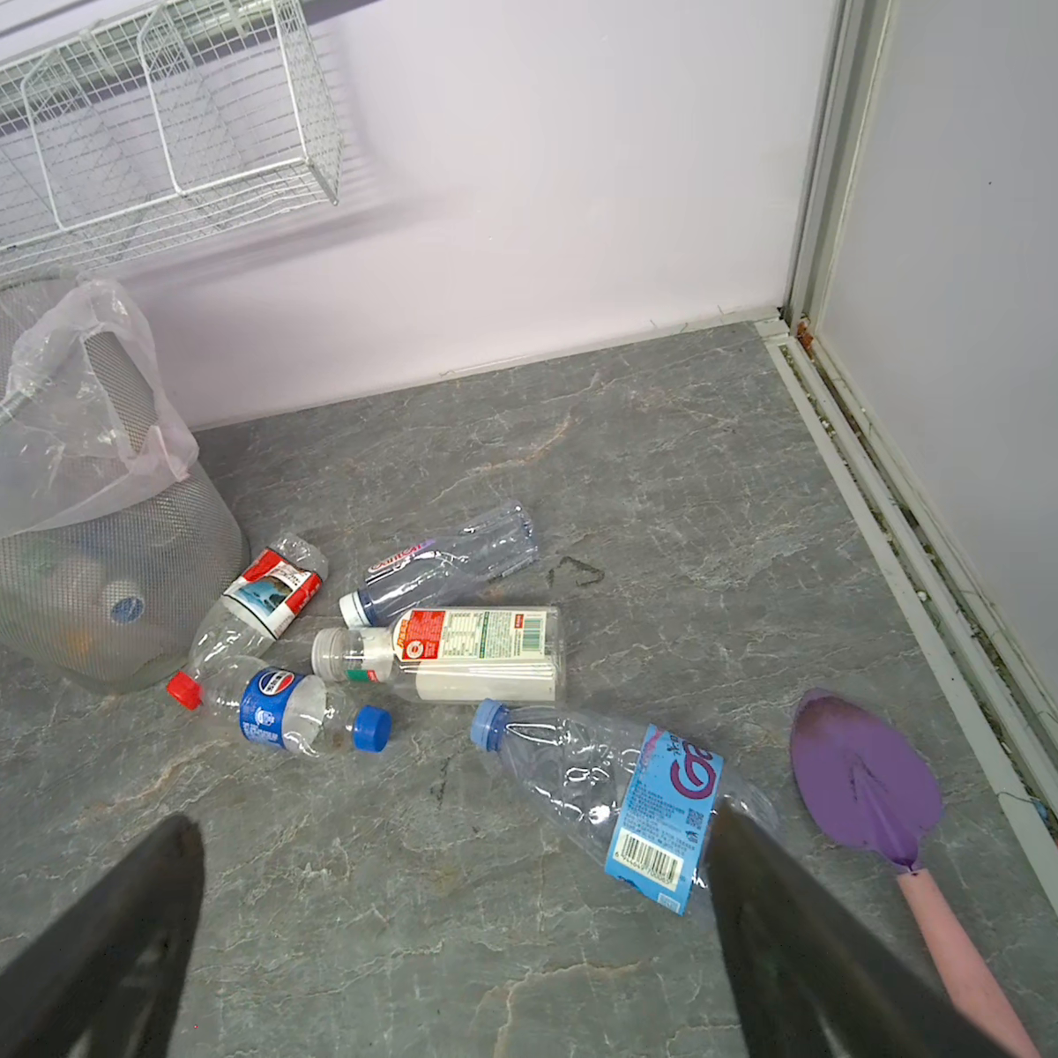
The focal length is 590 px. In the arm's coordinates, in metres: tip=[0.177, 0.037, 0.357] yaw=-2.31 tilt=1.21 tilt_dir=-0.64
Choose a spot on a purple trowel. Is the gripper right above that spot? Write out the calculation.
Purple trowel: at (867, 787)
Going straight down, the gripper lands at: (603, 1016)
Gap right in the picture ≈ 0.174 m
Gap up in the picture ≈ 0.095 m
Picture right, in the arm's axes = (cos(yaw), sin(yaw)) = (cos(-2.31), sin(-2.31)) = (-0.674, -0.739)
Picture up, in the arm's axes = (-sin(yaw), cos(yaw)) = (0.739, -0.674)
Move = gap right × picture right + gap up × picture up = 0.174 × (-0.674, -0.739) + 0.095 × (0.739, -0.674) = (-0.047, -0.193) m
Goal = tip + move = (0.177, 0.037) + (-0.047, -0.193) = (0.130, -0.156) m
Length of the move = √((-0.047)² + (-0.193)²) = 0.199 m
Lined up (within 0.02 m)? 0.199 ≥ 0.02, so no
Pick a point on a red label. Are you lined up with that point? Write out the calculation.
Red label: at (450, 646)
Going straight down, the gripper lands at: (603, 1016)
Gap right in the picture ≈ -0.074 m
Gap up in the picture ≈ 0.201 m
Picture right, in the arm's axes = (cos(yaw), sin(yaw)) = (cos(-2.31), sin(-2.31)) = (-0.674, -0.739)
Picture up, in the arm's axes = (-sin(yaw), cos(yaw)) = (0.739, -0.674)
Move = gap right × picture right + gap up × picture up = -0.074 × (-0.674, -0.739) + 0.201 × (0.739, -0.674) = (0.198, -0.081) m
Goal = tip + move = (0.177, 0.037) + (0.198, -0.081) = (0.375, -0.044) m
Length of the move = √(0.198² + (-0.081)²) = 0.214 m
Lined up (within 0.02 m)? 0.214 ≥ 0.02, so no
